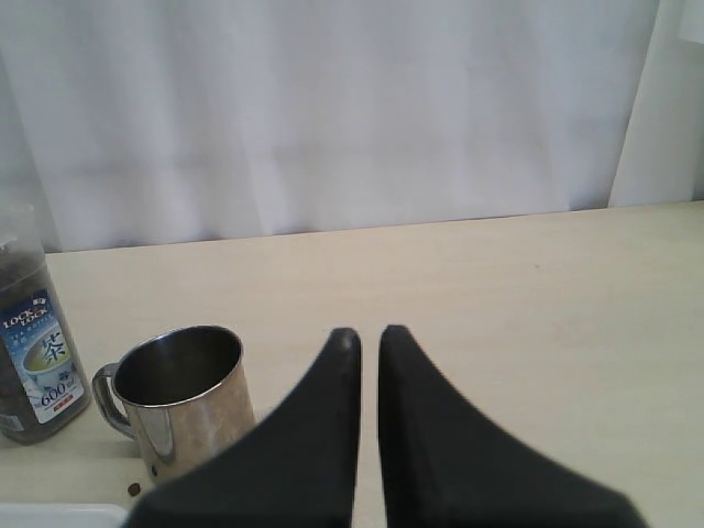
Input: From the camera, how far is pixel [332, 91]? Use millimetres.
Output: 636
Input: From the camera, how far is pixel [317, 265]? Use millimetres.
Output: 633
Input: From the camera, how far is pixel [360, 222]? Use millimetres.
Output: 712
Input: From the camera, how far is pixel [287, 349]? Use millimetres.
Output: 490
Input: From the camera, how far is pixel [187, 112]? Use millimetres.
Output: 651
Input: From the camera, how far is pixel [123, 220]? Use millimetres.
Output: 723
